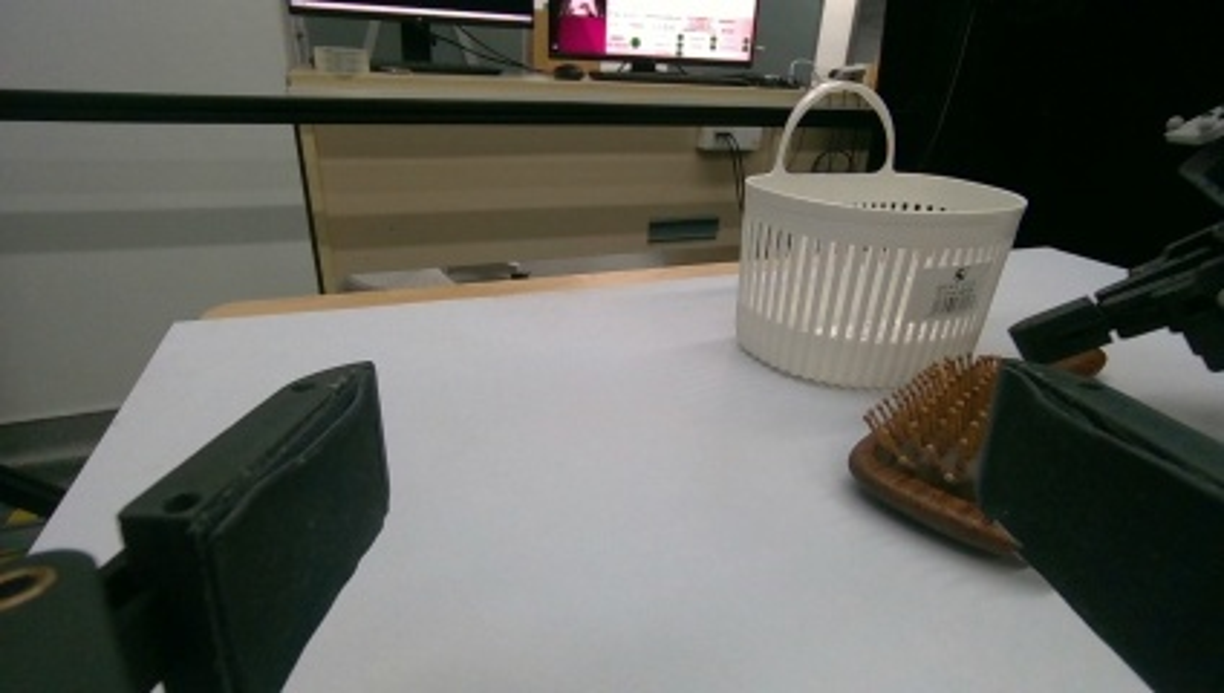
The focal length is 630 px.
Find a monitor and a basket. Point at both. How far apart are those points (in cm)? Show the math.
Monitor: at (639, 33), depth: about 173.4 cm
Basket: at (873, 252), depth: about 30.8 cm
Offset across the image: about 82.8 cm
Depth offset = 173.4 - 30.8 = 142.6 cm
Straight-line distance = sqrt(offset across the image^2 + depth offset^2) = sqrt(82.8^2 + 142.6^2) = 164.9 cm
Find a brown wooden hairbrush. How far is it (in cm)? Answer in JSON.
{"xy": [916, 454], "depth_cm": 24.3}
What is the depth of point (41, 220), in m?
1.143
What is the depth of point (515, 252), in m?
1.547
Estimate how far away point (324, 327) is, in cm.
39.5
